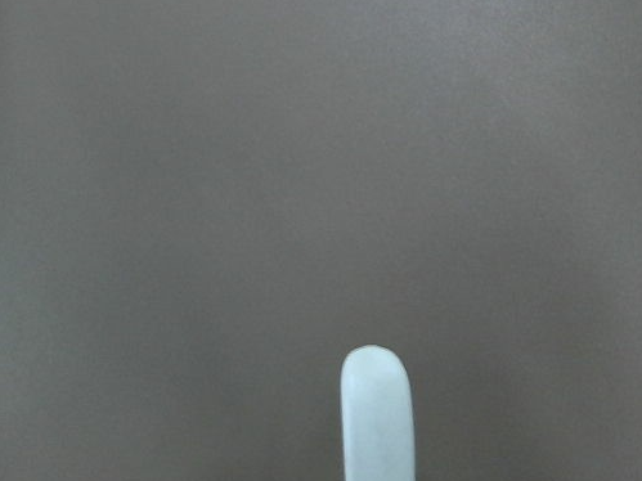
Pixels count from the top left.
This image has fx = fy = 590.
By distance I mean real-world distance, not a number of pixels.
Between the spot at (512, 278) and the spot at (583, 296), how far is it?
Somewhere around 26mm.
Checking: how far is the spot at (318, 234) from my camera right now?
Estimated at 257mm.
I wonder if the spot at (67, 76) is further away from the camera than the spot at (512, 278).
Yes.
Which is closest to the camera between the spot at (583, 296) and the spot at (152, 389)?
The spot at (583, 296).
